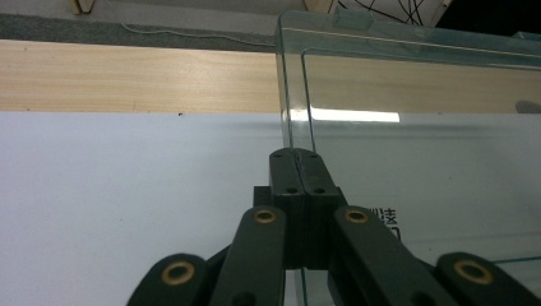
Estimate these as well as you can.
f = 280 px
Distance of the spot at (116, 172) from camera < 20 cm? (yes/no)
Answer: Yes.
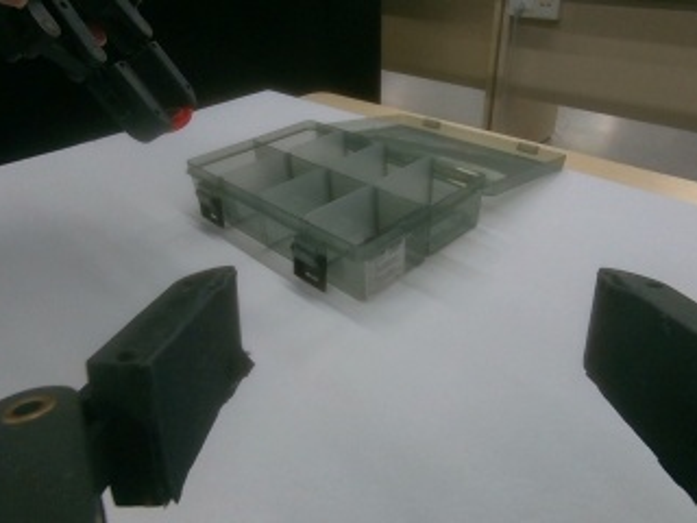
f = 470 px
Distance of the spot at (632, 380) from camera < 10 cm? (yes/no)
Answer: Yes.
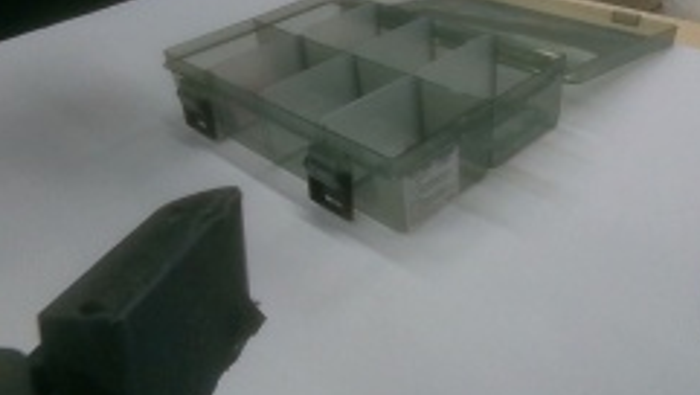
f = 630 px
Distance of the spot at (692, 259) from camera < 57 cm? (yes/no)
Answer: Yes.
